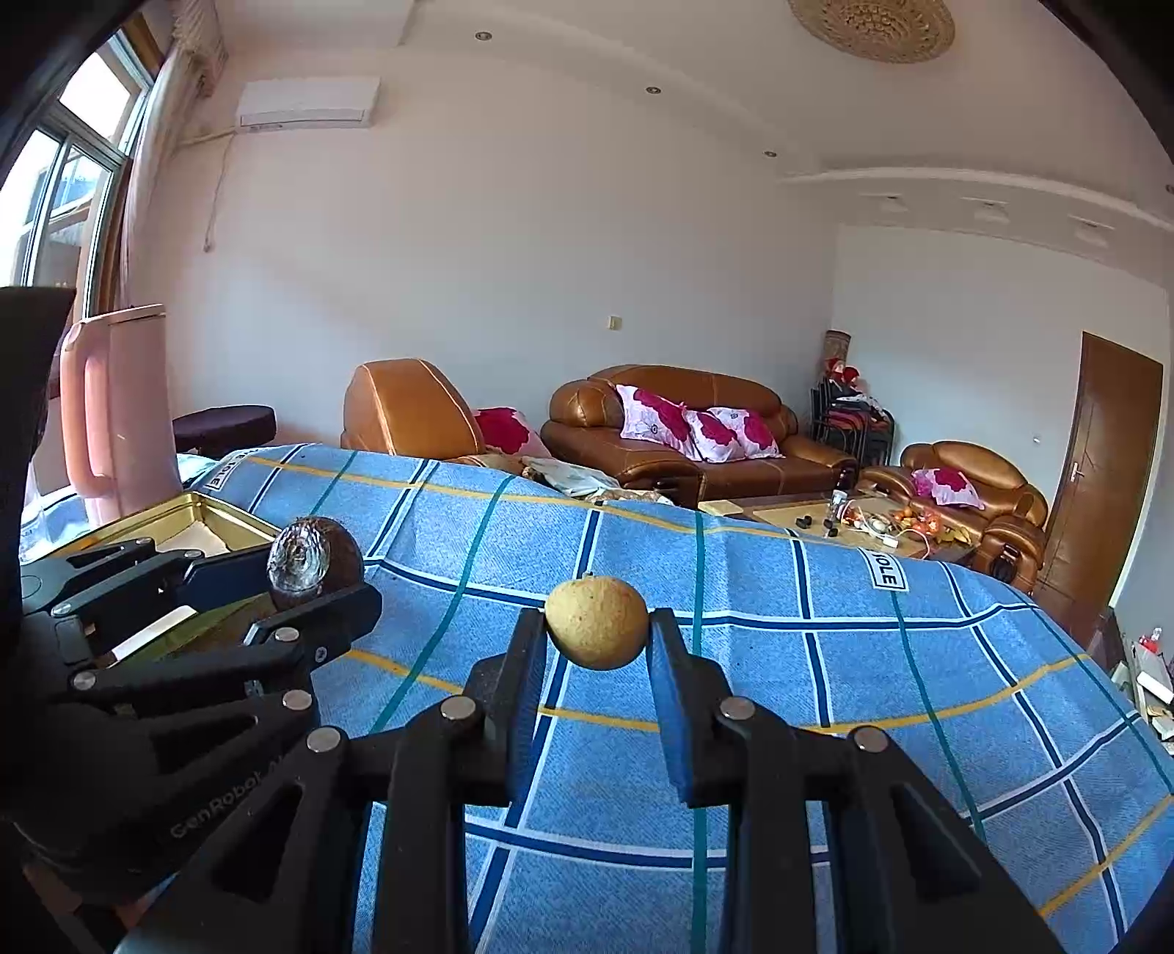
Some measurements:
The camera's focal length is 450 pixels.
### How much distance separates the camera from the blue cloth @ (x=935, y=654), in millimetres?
Approximately 236 mm.

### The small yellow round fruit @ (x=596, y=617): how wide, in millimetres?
Around 26 mm across.

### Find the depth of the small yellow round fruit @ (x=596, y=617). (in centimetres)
About 10.9 cm.

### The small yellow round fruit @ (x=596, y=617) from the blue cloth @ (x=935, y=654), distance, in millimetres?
That's roughly 282 mm.

